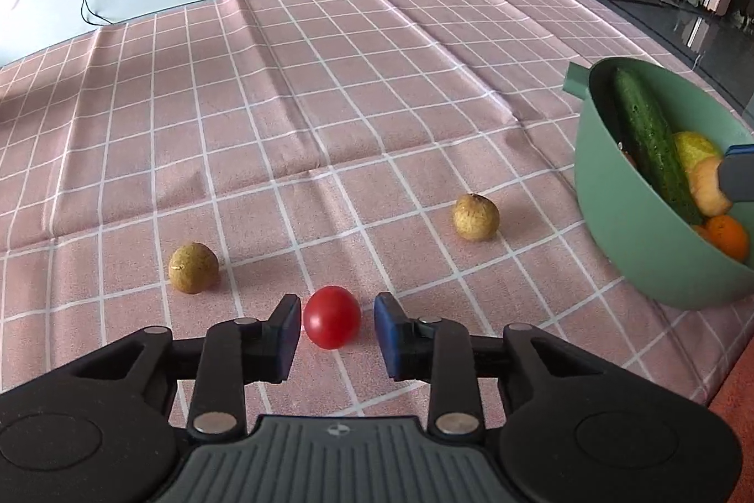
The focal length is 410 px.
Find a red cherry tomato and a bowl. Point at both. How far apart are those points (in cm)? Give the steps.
Red cherry tomato: at (331, 315), depth ~ 17.6 cm
Bowl: at (628, 223), depth ~ 17.4 cm
Difference across the image ~ 15.7 cm
Depth difference = 17.6 - 17.4 = 0.2 cm
Straight-line distance = sqrt(difference across the image**2 + depth difference**2) = sqrt(15.7**2 + 0.2**2) = 15.7 cm
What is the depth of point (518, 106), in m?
0.32
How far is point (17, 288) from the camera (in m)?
0.20
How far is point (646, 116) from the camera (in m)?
0.21
